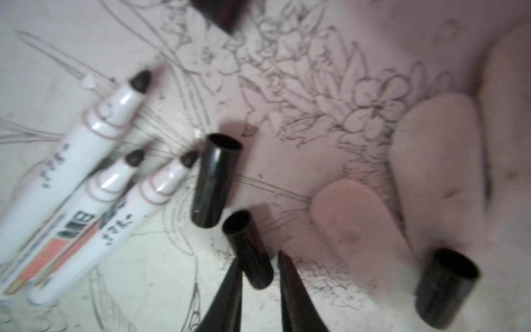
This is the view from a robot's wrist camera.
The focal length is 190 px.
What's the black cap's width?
1.3 centimeters
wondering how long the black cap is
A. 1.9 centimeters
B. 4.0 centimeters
B
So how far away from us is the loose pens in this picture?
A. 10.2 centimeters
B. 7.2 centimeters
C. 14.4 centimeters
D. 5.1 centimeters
B
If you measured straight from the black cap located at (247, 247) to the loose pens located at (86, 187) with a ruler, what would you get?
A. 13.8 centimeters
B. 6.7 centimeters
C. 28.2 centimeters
B
